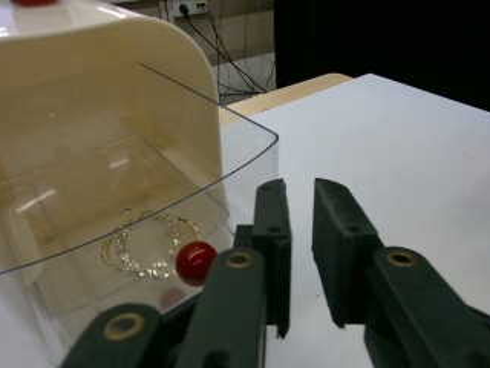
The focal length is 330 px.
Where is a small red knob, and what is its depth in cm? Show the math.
Pixel: (195, 261)
Opposite edges: (185, 281), (203, 240)
Size in pixels = √((203 − 185)² + (281 − 240)²) = 45 px
Actual size ≈ 1.6 cm
Distance = focal length × actual size ÷ size in pixels = 330 × 1.6 ÷ 45 = 11.7 cm
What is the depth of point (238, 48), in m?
1.802
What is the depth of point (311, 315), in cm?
26.0
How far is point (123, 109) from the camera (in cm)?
30.4
